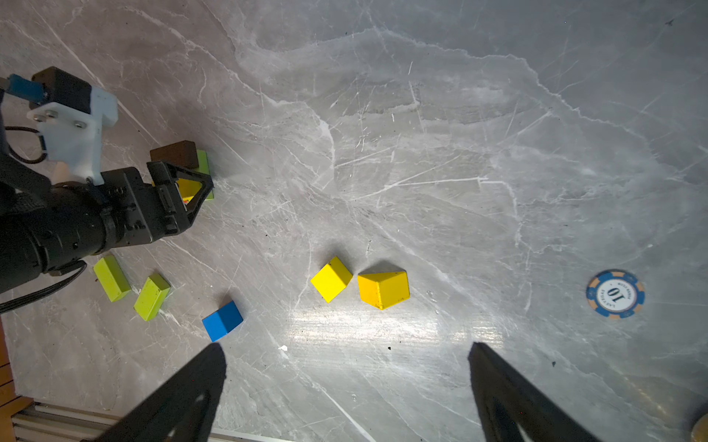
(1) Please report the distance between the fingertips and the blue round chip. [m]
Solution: Estimated at 0.270 metres.
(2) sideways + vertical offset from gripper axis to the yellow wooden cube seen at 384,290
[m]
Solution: Go 0.042 metres to the right and 0.092 metres down.
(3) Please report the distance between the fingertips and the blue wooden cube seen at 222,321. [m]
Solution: Estimated at 0.273 metres.
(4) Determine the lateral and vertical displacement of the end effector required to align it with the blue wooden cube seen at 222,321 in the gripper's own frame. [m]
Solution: The in-plane displacement from the gripper axis to the blue wooden cube seen at 222,321 amounts to 0.151 metres to the left and 0.162 metres down.
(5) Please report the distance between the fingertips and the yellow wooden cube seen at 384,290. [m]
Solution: Estimated at 0.165 metres.
